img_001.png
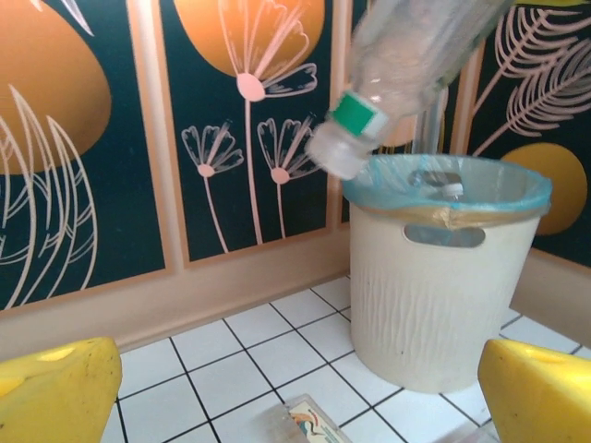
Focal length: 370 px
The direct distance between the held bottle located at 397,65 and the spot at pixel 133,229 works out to 50.3cm.
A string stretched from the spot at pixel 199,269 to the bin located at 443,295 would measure 43.2cm.
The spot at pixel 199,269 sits 67.7cm from the camera.
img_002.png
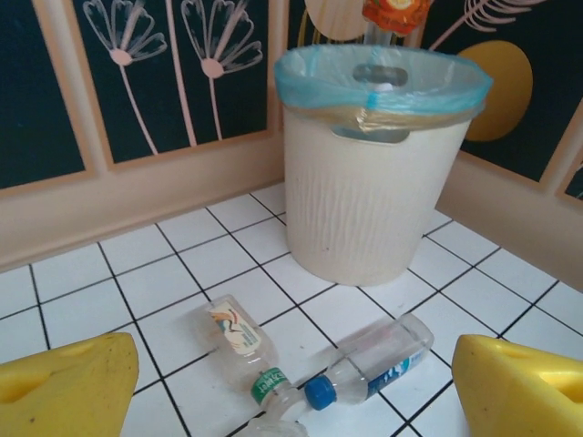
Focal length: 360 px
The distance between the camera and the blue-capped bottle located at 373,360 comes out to 42.5cm.
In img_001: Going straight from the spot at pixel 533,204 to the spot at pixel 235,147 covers 45.2cm.
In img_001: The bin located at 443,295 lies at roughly 42.7cm from the camera.
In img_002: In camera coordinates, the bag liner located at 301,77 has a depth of 39.9cm.
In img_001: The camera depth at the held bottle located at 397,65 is 22.1cm.
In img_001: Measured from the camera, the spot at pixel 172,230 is 62.8cm away.
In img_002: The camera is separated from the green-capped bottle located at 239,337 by 40.2cm.
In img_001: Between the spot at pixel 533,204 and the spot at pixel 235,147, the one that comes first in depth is the spot at pixel 533,204.
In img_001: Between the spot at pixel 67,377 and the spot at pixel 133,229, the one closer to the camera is the spot at pixel 67,377.
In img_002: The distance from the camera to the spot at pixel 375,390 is 39.1cm.
